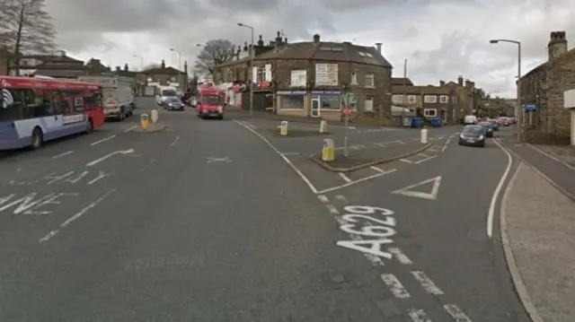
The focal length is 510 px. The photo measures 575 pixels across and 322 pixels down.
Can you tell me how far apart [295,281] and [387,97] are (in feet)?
193

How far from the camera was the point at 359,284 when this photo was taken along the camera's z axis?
571cm

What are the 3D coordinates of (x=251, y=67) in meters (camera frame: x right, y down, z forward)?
(-4.46, -11.45, 62.97)

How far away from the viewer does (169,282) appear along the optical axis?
563 cm

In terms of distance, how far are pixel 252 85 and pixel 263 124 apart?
17133 mm

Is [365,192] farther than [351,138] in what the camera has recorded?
No

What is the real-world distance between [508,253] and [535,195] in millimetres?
7376

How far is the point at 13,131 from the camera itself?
61.3 feet

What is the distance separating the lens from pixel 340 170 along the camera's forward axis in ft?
55.3

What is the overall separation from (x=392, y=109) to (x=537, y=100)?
85.3 ft

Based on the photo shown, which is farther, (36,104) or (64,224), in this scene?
(36,104)

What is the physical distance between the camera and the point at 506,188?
14750mm

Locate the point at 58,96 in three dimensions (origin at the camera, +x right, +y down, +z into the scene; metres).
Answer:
(-10.28, -2.91, 23.11)

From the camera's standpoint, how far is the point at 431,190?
536 inches

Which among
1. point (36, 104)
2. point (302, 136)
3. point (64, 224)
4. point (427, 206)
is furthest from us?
point (302, 136)

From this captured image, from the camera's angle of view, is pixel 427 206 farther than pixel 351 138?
No

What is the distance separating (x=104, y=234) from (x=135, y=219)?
1107mm

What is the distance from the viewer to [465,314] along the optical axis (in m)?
4.93

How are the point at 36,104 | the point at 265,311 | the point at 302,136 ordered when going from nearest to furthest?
the point at 265,311 < the point at 36,104 < the point at 302,136

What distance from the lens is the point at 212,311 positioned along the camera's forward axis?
4.81m

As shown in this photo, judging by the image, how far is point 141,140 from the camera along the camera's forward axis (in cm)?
2523

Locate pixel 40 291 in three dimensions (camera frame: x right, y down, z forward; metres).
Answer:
(-2.52, 1.34, 5.25)

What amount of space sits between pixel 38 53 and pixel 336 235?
43.9 metres
